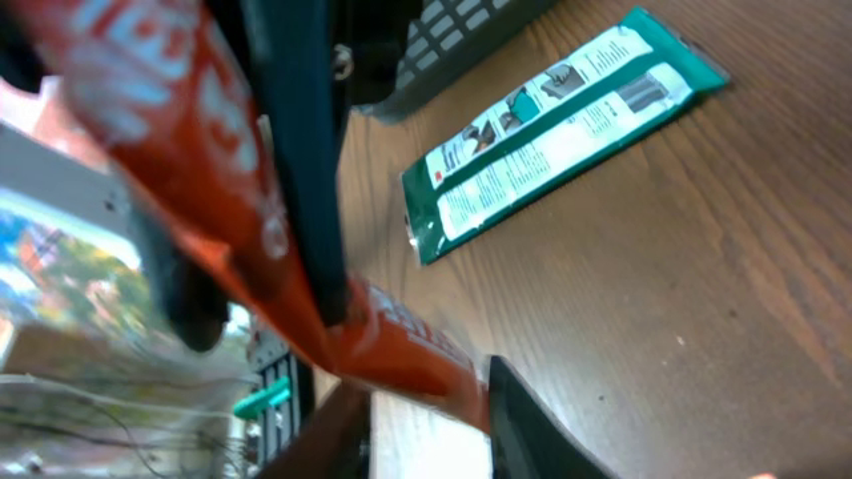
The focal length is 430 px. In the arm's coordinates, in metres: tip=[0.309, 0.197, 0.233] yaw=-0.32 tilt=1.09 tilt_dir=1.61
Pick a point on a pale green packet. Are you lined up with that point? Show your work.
Pale green packet: at (602, 99)
Going straight down, the gripper lands at: (644, 464)
Gap right in the picture ≈ 0.039 m (measured parallel to the ground, though from here the point appears left of the landing spot)
Gap up in the picture ≈ 0.286 m
Picture right, in the arm's axes = (cos(yaw), sin(yaw)) = (cos(-0.32), sin(-0.32)) = (0.949, -0.315)
Picture up, in the arm's axes = (-sin(yaw), cos(yaw)) = (0.315, 0.949)
Move = gap right × picture right + gap up × picture up = 0.039 × (0.949, -0.315) + 0.286 × (0.315, 0.949) = (0.127, 0.259) m
New position = tip + move = (0.309, 0.197) + (0.127, 0.259) = (0.436, 0.456) m
Length of the move = √(0.127² + 0.259²) = 0.288 m
Lined up (within 0.02 m)? 0.288 ≥ 0.02, so no
